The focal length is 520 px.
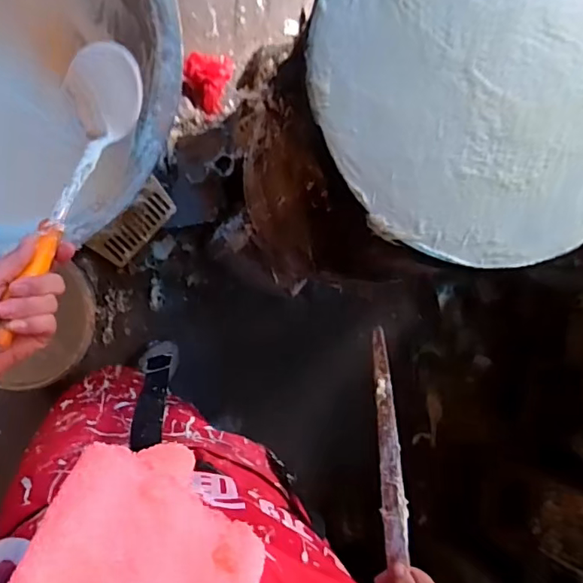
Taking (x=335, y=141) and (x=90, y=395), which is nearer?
(x=335, y=141)

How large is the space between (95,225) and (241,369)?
89.5 centimetres

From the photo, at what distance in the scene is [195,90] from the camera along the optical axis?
4.300 ft

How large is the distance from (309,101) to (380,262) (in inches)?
8.27

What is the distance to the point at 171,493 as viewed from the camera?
0.785 feet

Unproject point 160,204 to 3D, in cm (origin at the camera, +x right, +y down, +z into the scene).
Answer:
(-21.0, -12.8, 80.2)

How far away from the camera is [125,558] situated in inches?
7.70

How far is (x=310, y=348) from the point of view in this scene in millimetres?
1478

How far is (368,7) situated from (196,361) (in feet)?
3.314

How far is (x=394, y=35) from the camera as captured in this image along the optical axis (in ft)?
1.832

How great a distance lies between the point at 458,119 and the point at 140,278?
3.000 feet

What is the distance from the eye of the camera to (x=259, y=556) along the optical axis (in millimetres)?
237

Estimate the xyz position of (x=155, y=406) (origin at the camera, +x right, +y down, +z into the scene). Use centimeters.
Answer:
(-14.1, 11.8, 49.7)

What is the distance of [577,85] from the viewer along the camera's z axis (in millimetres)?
604

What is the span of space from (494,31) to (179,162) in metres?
0.856

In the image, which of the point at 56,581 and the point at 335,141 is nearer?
the point at 56,581

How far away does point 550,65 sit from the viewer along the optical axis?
59.4 cm

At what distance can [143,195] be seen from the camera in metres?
0.799

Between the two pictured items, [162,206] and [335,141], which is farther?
[162,206]

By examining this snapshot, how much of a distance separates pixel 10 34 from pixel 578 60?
2.447 feet

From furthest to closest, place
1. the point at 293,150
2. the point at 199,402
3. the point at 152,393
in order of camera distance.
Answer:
the point at 199,402
the point at 293,150
the point at 152,393

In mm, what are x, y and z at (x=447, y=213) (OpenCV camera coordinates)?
(144, -70, 570)

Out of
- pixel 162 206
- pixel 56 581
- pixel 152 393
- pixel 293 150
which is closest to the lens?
pixel 56 581
